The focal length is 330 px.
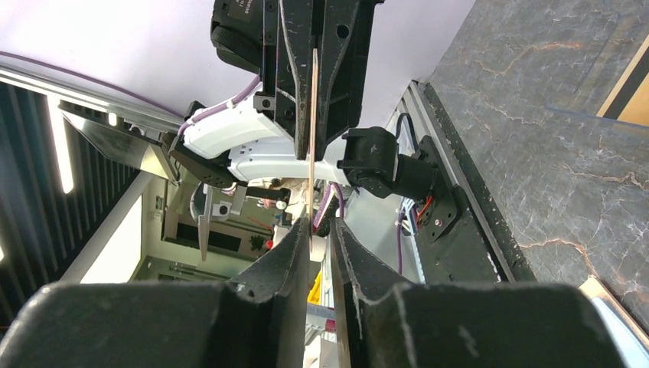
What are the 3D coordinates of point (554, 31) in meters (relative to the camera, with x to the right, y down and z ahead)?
(0.258, -0.172, 0.365)

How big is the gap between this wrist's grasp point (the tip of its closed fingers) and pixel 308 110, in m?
0.060

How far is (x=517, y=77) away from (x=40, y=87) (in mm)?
940

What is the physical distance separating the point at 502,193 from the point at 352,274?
1.155 ft

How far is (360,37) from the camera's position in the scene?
22.4 cm

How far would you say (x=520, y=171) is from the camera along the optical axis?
357 mm

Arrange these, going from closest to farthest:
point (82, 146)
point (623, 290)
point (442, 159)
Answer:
point (623, 290) → point (442, 159) → point (82, 146)

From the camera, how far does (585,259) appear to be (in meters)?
0.264

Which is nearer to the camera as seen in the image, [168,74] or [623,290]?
[623,290]

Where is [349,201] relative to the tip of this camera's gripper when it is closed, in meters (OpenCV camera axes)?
(0.075, 0.027, 0.778)

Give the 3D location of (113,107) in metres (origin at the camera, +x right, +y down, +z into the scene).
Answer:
(-0.487, -0.180, 0.762)

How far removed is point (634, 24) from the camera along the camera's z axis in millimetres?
280

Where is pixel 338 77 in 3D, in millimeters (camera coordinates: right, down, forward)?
(10, -72, 221)

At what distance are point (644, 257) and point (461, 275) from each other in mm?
186

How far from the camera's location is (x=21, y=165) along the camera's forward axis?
9.221 ft

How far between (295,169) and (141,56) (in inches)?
18.94

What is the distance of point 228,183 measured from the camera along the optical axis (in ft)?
1.808

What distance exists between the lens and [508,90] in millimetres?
412

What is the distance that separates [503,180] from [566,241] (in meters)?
0.109

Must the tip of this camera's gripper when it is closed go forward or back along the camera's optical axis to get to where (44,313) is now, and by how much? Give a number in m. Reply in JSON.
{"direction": "back", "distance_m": 0.117}

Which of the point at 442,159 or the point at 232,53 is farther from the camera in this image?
the point at 442,159

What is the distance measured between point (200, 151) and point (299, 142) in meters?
0.368

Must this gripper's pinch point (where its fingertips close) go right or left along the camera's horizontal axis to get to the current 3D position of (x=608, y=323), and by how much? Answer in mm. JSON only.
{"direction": "right", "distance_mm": 200}

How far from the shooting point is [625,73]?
27.5 centimetres

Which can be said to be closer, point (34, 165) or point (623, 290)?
point (623, 290)

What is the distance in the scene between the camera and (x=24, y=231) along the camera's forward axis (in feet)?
10.088

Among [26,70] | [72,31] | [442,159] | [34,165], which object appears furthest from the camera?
[34,165]
